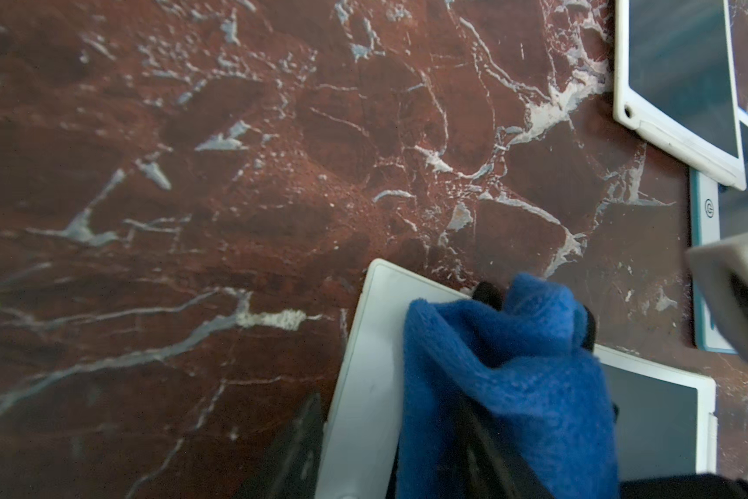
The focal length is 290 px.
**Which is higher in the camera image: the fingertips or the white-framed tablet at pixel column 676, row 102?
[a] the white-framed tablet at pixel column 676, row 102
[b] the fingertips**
[a] the white-framed tablet at pixel column 676, row 102

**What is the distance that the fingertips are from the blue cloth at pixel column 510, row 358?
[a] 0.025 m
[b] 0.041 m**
[b] 0.041 m

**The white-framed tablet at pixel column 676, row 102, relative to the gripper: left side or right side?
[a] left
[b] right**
[b] right

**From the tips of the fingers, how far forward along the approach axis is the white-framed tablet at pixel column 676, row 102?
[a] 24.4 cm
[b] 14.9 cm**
[b] 14.9 cm

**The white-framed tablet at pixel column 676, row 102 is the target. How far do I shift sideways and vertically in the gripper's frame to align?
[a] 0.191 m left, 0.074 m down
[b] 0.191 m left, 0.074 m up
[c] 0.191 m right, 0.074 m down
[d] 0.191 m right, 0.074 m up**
[d] 0.191 m right, 0.074 m up

